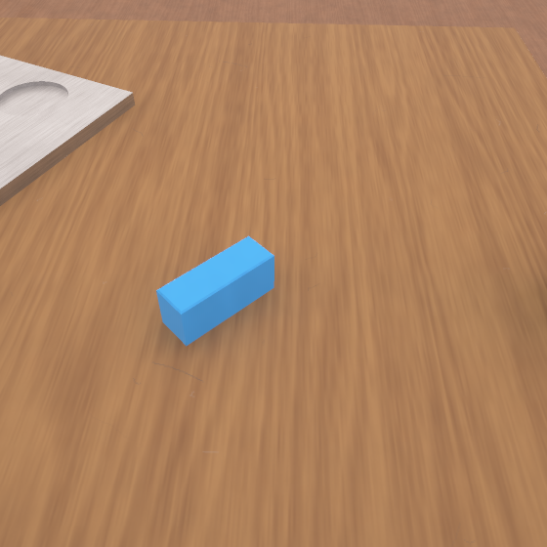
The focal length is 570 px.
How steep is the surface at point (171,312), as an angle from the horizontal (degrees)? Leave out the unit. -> 89
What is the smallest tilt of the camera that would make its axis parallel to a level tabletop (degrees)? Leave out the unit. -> 46
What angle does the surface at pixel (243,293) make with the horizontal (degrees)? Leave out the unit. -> 90
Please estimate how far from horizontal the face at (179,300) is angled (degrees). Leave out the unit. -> 1
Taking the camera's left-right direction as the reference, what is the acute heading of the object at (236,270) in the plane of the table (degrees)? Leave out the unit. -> 42
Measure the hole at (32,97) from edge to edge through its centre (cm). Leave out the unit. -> 5
